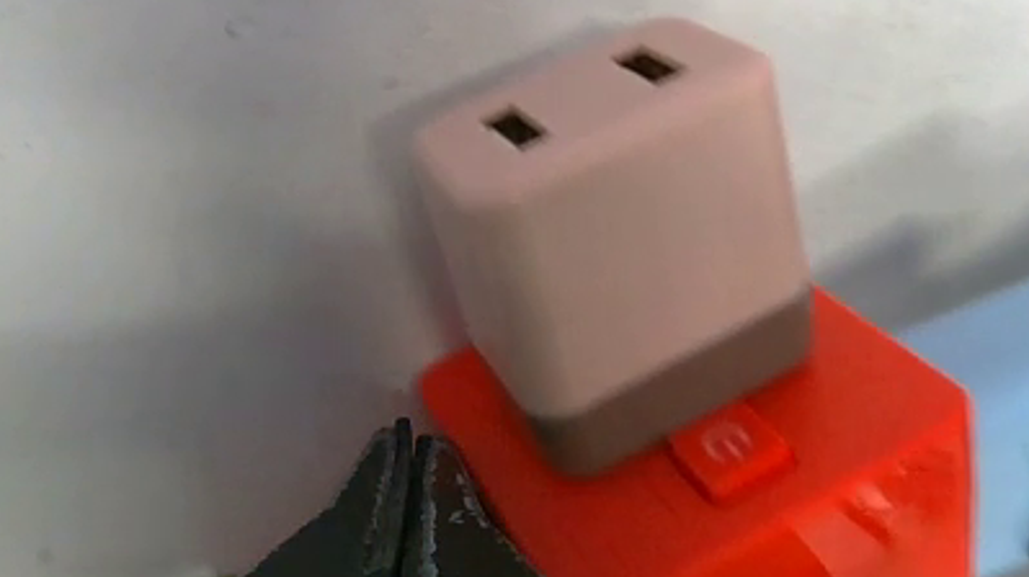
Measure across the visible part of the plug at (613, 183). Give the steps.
Real size ≈ 4.8 cm
Opposite edges: (566, 56), (700, 415)
Size in the image = √((700 − 566)² + (415 − 56)²) = 383 px
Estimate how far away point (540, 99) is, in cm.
12.1
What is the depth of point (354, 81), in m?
0.136
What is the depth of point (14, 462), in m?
0.140
